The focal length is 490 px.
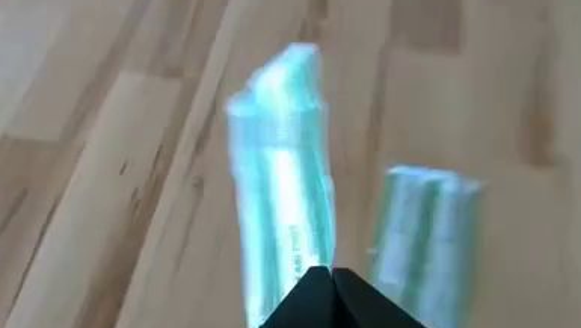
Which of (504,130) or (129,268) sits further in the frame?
(504,130)

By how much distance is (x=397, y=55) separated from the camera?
26.7 cm

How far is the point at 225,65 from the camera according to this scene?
0.264 metres

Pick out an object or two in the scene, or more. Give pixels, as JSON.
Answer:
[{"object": "narrow pale greenish strip packet", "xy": [284, 182]}]

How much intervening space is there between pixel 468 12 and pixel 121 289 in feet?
0.769

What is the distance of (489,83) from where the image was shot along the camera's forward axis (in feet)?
0.838

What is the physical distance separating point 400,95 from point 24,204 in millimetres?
187

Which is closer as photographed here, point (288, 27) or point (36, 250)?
point (36, 250)

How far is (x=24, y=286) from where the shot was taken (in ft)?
0.655

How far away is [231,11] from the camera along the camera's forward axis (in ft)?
0.938

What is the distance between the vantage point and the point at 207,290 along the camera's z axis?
0.650ft

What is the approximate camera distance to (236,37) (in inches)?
10.83

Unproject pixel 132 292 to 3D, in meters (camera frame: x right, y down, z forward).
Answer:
(-0.066, 0.053, 0.198)

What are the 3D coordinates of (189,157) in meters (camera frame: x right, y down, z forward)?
(-0.048, -0.002, 0.233)

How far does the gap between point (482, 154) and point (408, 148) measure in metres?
0.035

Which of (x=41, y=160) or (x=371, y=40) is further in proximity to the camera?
(x=371, y=40)

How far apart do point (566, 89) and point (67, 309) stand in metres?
0.259

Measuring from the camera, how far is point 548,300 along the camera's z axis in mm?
194
